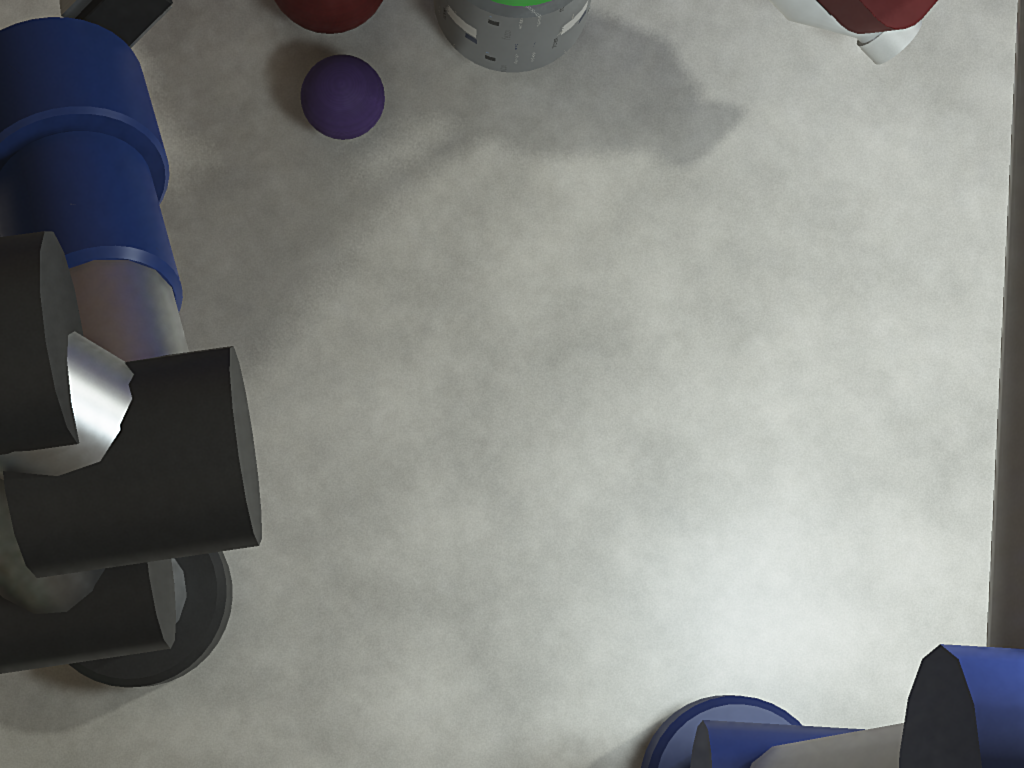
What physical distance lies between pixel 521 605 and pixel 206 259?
0.238 metres

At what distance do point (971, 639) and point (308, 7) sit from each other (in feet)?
1.505

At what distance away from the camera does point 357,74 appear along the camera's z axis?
889 millimetres

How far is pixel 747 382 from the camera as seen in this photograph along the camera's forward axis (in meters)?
0.914

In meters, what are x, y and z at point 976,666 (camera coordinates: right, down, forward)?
(0.100, 0.061, 0.384)

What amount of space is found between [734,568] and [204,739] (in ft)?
0.906

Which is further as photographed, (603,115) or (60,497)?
(603,115)

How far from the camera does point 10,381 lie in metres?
0.528

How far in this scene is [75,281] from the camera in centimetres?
61.4

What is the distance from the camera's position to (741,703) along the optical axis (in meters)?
0.854

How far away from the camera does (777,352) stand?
918 mm

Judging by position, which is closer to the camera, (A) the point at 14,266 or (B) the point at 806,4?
(A) the point at 14,266

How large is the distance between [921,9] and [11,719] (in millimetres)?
538

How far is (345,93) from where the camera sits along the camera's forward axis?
2.904 feet

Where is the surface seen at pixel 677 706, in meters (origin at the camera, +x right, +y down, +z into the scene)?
(0.082, 0.160, 0.887)

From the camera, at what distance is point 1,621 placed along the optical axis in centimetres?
66.3
